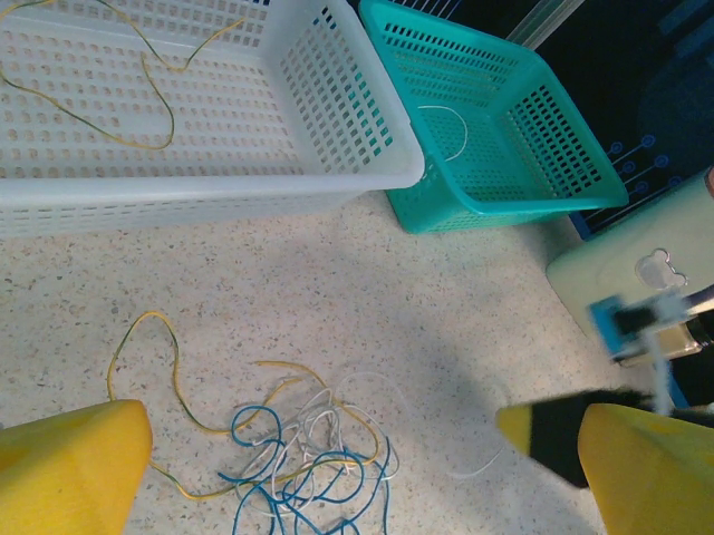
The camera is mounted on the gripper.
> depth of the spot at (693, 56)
58.6 cm.
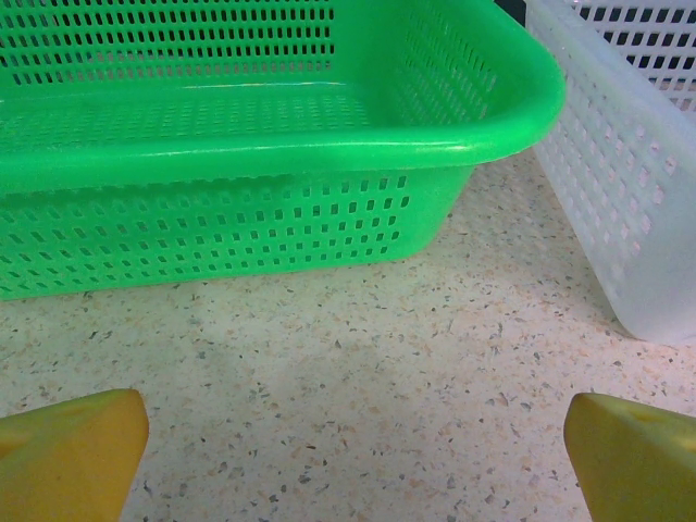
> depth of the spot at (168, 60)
32.1 cm.
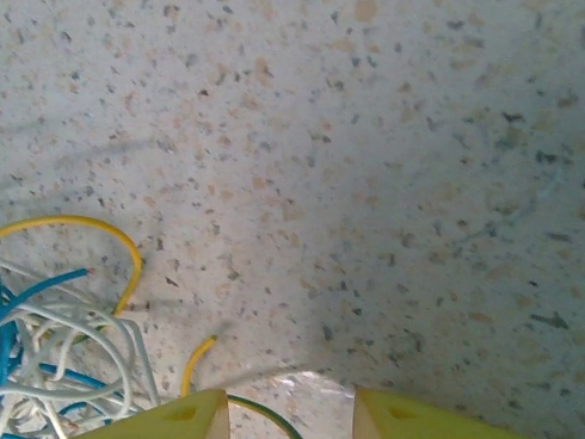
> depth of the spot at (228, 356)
11.3 cm.
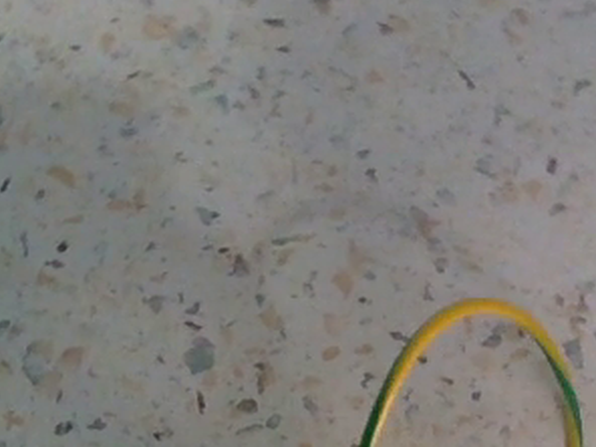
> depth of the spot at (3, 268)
11.4 cm.
